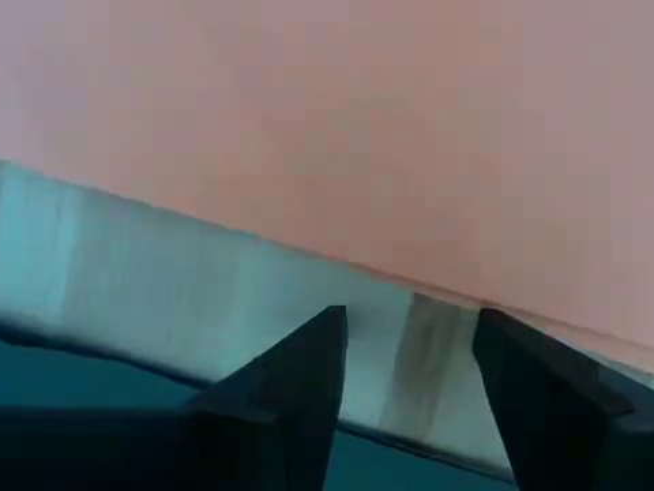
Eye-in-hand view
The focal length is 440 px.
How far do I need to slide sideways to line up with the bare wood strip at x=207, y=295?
Close to 2.0 inches to the left.

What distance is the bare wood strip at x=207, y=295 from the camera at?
I'd say 4.3 inches.

